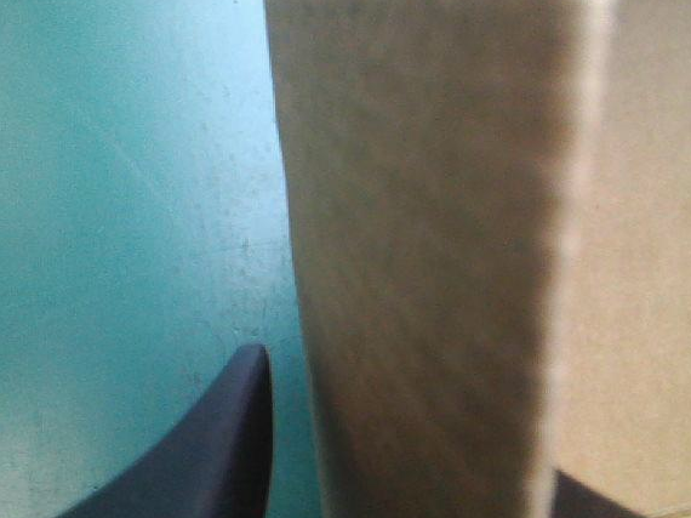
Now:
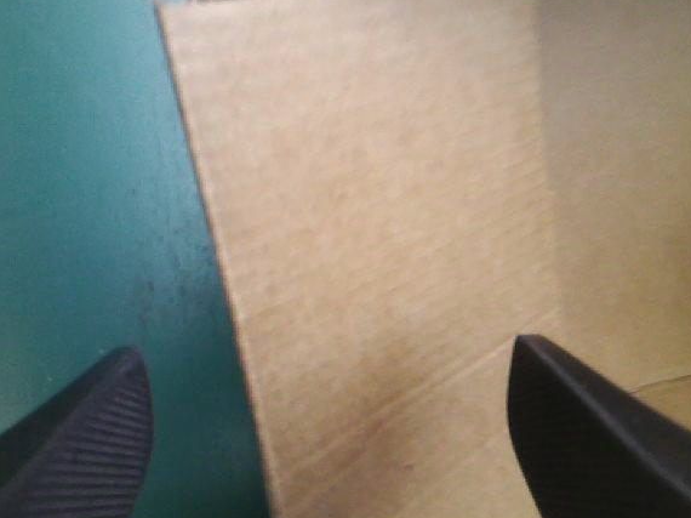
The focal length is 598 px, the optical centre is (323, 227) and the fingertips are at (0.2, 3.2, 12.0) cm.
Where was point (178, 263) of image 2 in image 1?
[227, 346]
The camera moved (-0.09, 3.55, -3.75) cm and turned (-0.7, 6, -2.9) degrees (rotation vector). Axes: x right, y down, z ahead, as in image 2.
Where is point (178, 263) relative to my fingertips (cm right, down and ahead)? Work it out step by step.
Same point in image 1: (227, 346)
Lens distortion: small
With the camera's turn undone = (227, 346) rotated by (0.7, -6, 2.9) degrees = (156, 334)
Parallax in y = 334 - 263 = 71 px
Pixels from centre = 334 - 227 = 107 px
Depth = (focal length * move down - pixels from centre * move ahead) / parallax = (598 * 3.55 - 107 * (-3.75)) / 71 = (2122.9 - (-401.25)) / 71 = 2524.15 / 71 = 35.6 cm
Right of the camera = (x - centre x) * depth / focal length = (178 - 323) * 35.6 / 598 = -8.6 cm
Down from the camera = (y - centre y) * depth / focal length = (263 - 227) * 35.6 / 598 = 2.1 cm
From the fingertips = (right, down, depth) - fingertips = (-8.6, 2.1, 35.6) - (0.2, 3.2, 12.0) = (-8.8, -1.1, 23.6) cm
Would closing now pinch that exact spot? no
